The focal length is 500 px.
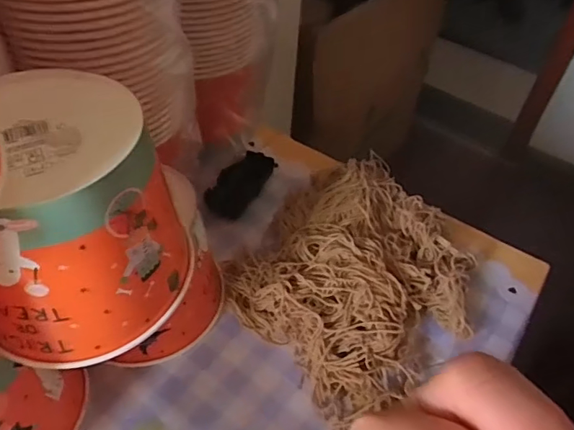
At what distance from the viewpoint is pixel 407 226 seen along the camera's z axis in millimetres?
555

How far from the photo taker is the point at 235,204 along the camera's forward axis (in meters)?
0.62

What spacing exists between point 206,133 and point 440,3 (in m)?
1.06

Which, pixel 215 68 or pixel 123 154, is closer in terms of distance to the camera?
pixel 123 154

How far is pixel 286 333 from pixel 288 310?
0.03 m

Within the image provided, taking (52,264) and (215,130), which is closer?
(52,264)

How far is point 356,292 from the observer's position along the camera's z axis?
0.47m

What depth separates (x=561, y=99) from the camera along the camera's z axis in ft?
6.15

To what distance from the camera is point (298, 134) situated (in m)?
1.18

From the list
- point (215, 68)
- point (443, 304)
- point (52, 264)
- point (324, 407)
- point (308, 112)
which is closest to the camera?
point (52, 264)

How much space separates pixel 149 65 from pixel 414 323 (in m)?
0.35

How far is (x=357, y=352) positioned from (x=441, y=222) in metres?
0.21

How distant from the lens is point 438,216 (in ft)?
1.88

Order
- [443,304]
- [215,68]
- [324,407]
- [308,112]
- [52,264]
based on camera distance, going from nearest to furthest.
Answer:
[52,264], [324,407], [443,304], [215,68], [308,112]

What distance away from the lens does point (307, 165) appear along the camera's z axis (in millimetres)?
703

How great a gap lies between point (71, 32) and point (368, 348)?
1.206 ft

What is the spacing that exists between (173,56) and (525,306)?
0.45 m

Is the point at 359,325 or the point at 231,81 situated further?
the point at 231,81

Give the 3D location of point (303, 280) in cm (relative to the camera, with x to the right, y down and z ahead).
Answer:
(1.6, 6.3, 48.0)

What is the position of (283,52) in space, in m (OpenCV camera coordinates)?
(-0.006, -0.326, 0.991)

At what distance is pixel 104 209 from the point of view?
0.27 metres

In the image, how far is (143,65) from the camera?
429mm

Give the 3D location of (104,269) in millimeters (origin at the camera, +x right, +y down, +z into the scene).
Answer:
(-108, 33, 294)
